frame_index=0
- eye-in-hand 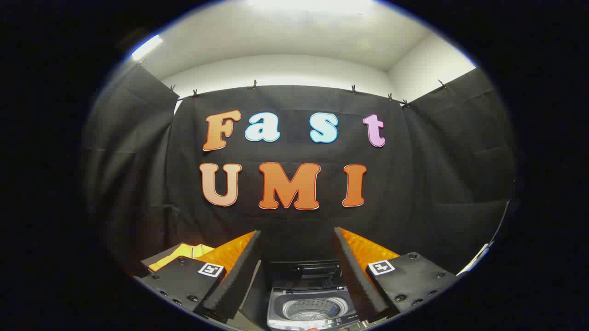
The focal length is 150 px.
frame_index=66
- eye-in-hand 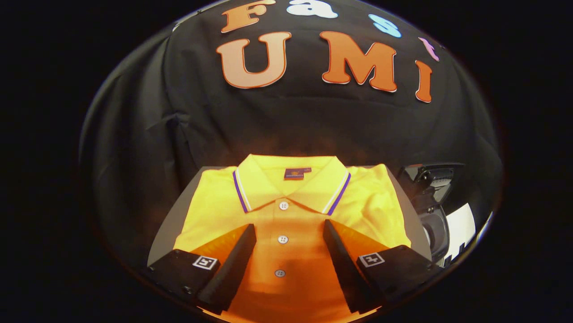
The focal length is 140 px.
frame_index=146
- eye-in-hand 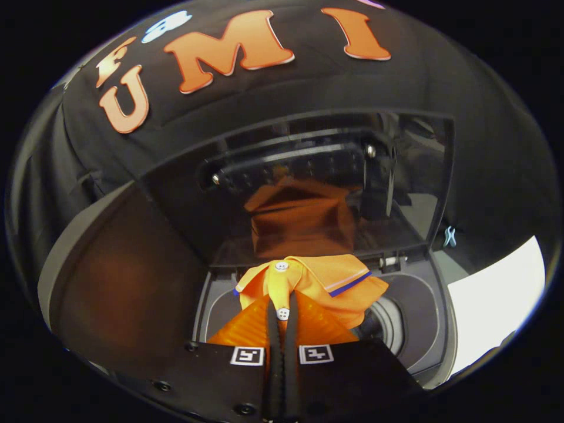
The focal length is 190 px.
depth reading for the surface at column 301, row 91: 0.478 m
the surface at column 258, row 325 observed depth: 0.093 m
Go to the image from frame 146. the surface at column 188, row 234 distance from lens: 0.294 m
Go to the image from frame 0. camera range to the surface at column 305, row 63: 1.287 m
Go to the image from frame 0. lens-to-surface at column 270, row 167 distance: 0.901 m
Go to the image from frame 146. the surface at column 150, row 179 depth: 0.230 m
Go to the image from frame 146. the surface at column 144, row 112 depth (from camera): 0.482 m
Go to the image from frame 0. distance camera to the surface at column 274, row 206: 0.880 m
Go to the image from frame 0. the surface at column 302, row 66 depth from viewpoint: 1.273 m
